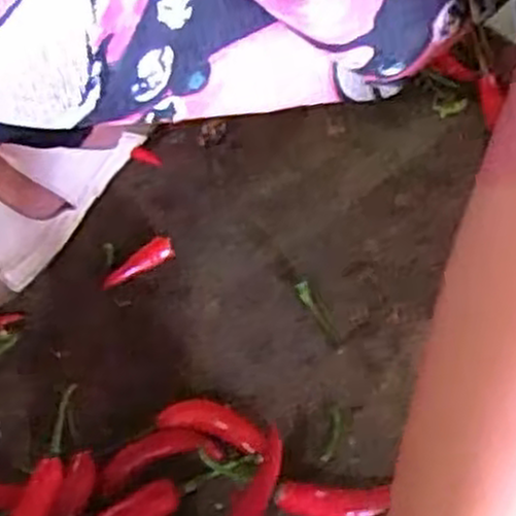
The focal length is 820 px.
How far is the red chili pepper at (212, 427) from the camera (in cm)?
52.6
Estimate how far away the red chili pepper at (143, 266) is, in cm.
59.2
